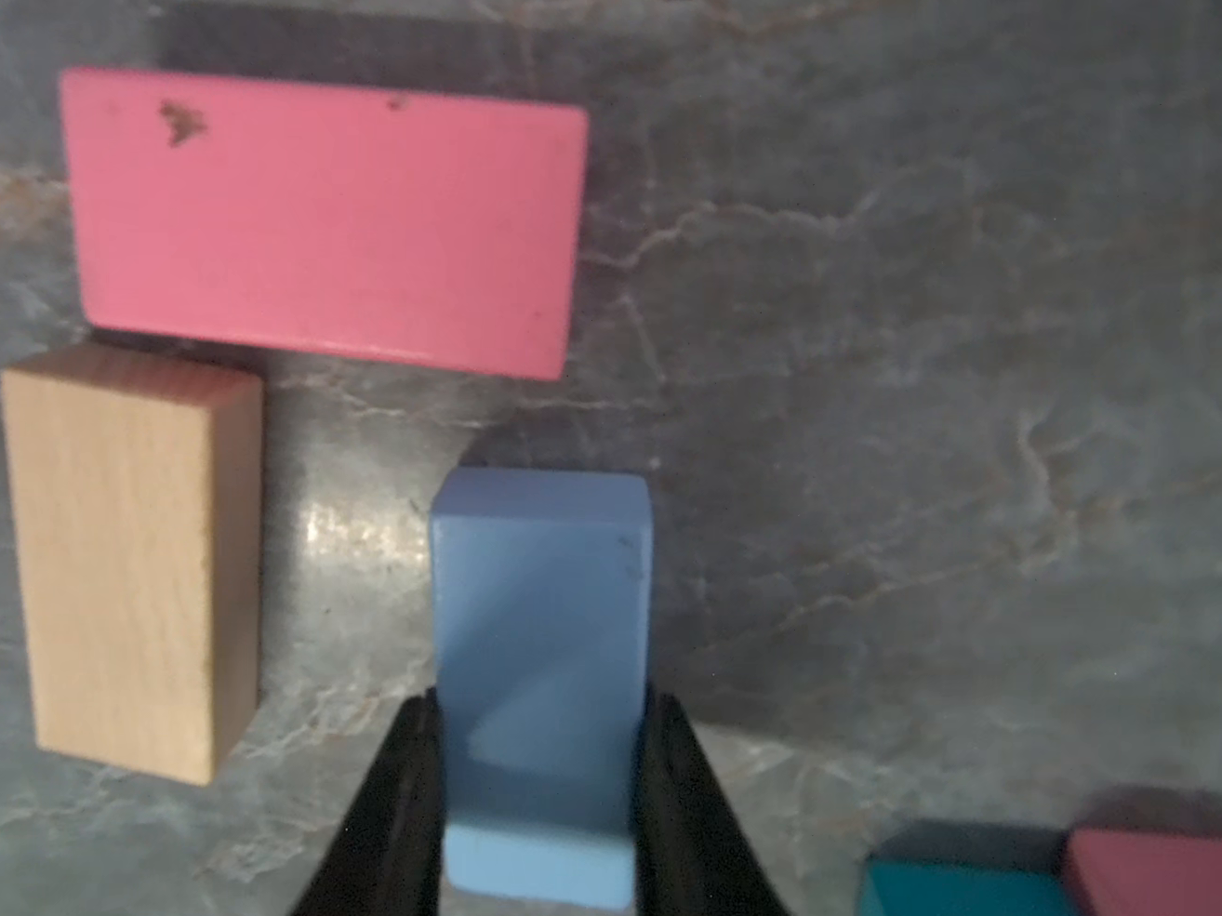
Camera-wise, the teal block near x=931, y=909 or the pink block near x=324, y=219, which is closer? the pink block
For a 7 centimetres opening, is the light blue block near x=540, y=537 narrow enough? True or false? true
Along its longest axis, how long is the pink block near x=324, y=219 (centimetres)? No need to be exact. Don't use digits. six centimetres
